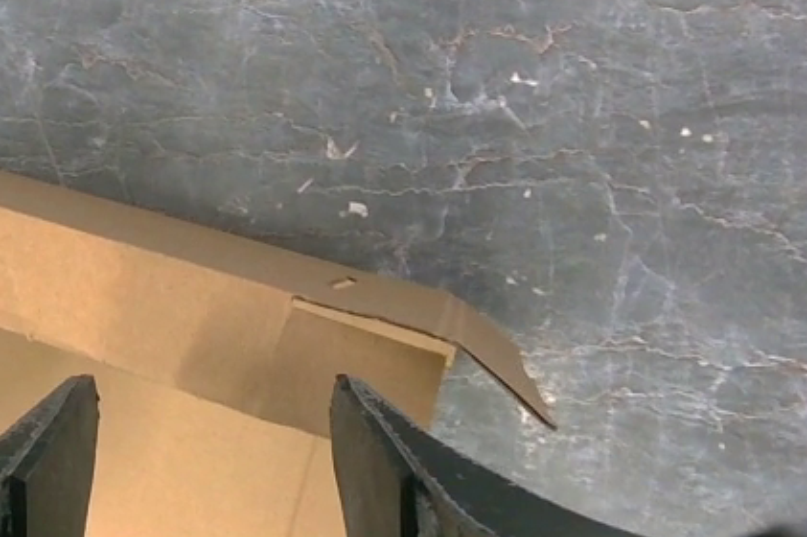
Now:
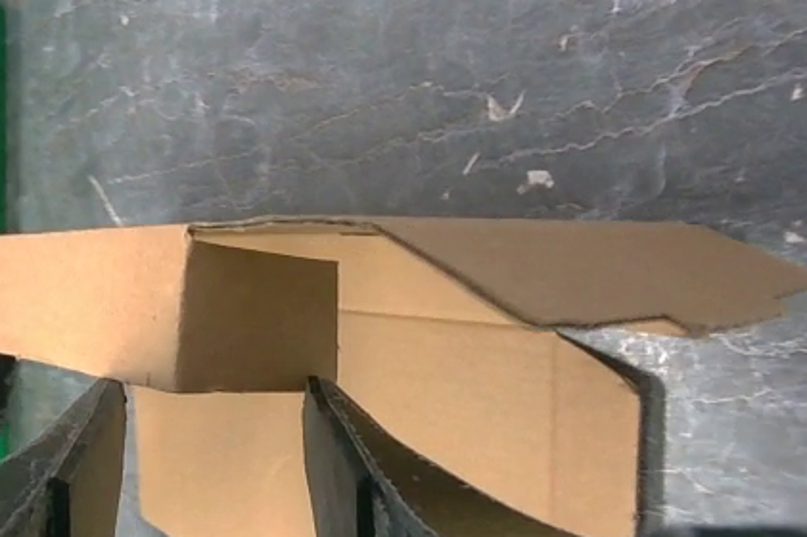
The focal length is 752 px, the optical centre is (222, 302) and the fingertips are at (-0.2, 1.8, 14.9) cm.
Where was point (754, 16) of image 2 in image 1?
[512, 139]
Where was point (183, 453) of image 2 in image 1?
out of view
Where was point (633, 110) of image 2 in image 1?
[431, 177]
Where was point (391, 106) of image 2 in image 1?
[244, 123]
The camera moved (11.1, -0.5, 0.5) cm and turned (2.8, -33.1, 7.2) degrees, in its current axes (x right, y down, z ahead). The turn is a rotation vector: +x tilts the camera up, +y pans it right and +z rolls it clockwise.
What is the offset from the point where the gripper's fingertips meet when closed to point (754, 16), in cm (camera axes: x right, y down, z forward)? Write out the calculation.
In image 1: (512, 139)
Lens distortion: small
With the camera's turn undone = (512, 139) rotated by (-2.8, 33.1, -7.2) degrees = (1206, 5)
Shift in x = 1206 - 754 = 452 px
Pixels from centre = 1206 - 222 = 984 px
Depth = (focal length × move right - pixels from centre × move ahead) / shift = (752 × 11.1 - 984 × 0.5) / 452 = (8347.2 - 492) / 452 = 7855.2 / 452 = 17.4 cm
Right of the camera ≈ 12.5 cm
Down from the camera ≈ -6.7 cm
Offset = (right, down, depth) - fingertips = (12.5, -6.7, 17.4) - (-0.2, 1.8, 14.9) = (12.7, -8.5, 2.5) cm
Would the fingertips close on that exact spot? no
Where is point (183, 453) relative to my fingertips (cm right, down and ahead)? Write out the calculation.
In image 1: out of view, so can't triangulate
Depth by eye ≈ 36.8 cm
Right of the camera = (x - centre x) × depth / focal length = (183 - 222) × 36.8 / 752 = -1.9 cm
Down from the camera = (y - centre y) × depth / focal length = (453 - 302) × 36.8 / 752 = 7.4 cm
Offset = (right, down, depth) - fingertips = (-1.9, 7.4, 36.8) - (-0.2, 1.8, 14.9) = (-1.7, 5.6, 21.9) cm
Would the fingertips close on that exact spot? no
